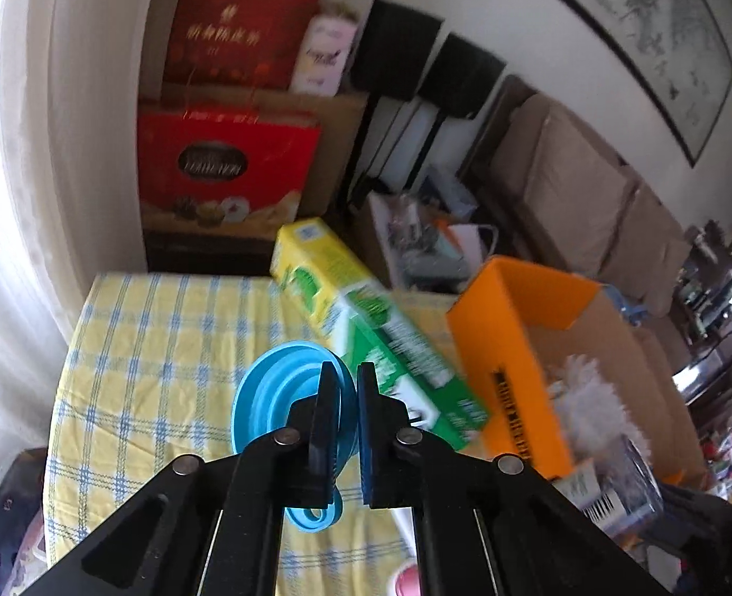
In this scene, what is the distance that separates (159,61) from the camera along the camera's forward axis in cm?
33.8

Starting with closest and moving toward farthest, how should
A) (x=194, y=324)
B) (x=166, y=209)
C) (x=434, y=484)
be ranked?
1. (x=434, y=484)
2. (x=194, y=324)
3. (x=166, y=209)

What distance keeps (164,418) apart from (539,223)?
919 mm

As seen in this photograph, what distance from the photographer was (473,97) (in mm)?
736

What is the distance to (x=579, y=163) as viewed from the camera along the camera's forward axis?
2.735 feet

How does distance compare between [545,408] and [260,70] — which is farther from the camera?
[260,70]

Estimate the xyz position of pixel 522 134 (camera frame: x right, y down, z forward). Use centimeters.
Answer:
(51.4, -51.9, 87.0)

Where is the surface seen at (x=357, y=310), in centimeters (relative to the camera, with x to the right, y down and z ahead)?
(-0.7, 0.9, 24.7)

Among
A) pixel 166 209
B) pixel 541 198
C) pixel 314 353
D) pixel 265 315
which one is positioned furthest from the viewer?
pixel 541 198

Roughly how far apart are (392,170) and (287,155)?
0.624 meters

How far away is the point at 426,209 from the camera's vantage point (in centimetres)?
80.9

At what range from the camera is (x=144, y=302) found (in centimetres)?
24.1

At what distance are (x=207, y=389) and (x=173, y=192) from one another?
40.3 centimetres

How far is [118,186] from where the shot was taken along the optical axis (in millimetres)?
314

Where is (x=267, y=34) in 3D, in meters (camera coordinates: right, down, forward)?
(-0.150, -0.421, 0.380)

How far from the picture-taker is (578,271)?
970 mm

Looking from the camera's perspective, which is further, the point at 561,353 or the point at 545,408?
the point at 561,353

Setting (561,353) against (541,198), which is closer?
(561,353)

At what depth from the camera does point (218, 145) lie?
16.83 inches

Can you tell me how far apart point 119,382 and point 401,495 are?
23.1 centimetres

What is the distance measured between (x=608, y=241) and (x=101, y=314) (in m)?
1.425

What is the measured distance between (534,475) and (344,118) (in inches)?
24.64

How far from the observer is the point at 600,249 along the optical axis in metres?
0.991
